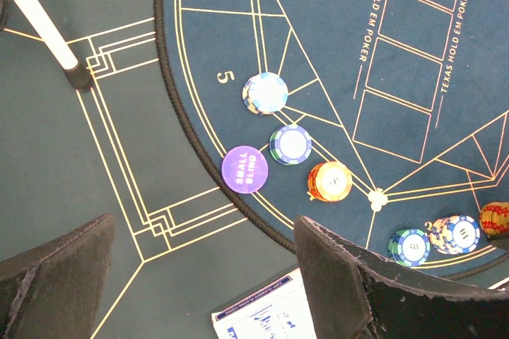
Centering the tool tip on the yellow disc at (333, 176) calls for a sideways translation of 121 mm to the right.
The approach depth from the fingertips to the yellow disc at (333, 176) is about 118 mm.
